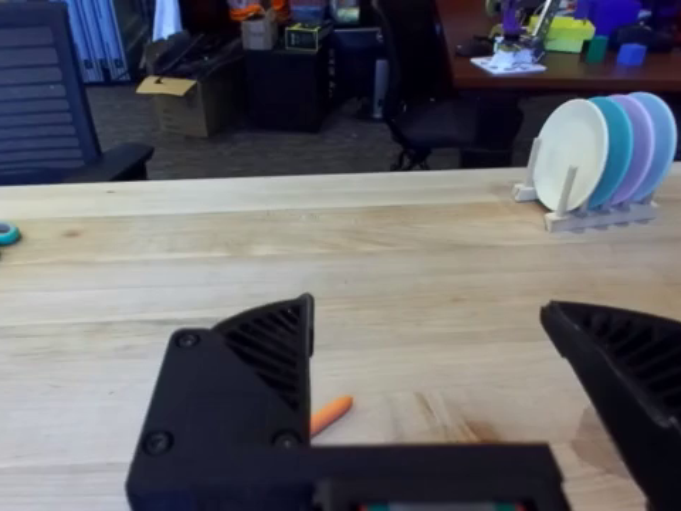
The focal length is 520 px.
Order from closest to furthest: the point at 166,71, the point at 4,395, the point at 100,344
1. the point at 4,395
2. the point at 100,344
3. the point at 166,71

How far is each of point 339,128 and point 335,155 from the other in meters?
0.344

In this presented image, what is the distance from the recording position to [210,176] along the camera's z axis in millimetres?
2467

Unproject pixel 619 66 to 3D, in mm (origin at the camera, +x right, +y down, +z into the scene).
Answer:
(776, -528, 1482)

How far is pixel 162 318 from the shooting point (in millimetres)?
414

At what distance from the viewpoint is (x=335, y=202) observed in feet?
1.823

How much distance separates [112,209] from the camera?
54.4 centimetres

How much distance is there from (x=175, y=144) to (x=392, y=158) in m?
1.164

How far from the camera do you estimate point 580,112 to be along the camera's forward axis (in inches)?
21.03

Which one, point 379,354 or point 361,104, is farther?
point 361,104

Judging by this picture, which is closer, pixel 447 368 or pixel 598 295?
pixel 447 368

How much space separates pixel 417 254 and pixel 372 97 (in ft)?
9.465

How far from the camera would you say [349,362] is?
1.247 ft

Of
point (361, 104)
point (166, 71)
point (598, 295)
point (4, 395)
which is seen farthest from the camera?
point (361, 104)

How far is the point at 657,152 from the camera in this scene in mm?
519

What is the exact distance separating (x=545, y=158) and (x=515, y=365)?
29.2 cm

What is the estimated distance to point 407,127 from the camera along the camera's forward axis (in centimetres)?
197.7

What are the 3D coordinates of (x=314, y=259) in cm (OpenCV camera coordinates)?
(-2.5, 0.3, 47.9)

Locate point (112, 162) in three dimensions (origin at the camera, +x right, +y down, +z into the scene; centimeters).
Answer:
(-46.5, -19.0, 103.8)

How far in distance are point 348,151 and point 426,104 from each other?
2.539 ft

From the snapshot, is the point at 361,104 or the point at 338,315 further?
the point at 361,104

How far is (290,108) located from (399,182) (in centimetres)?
250.4

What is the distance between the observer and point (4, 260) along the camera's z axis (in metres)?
0.475
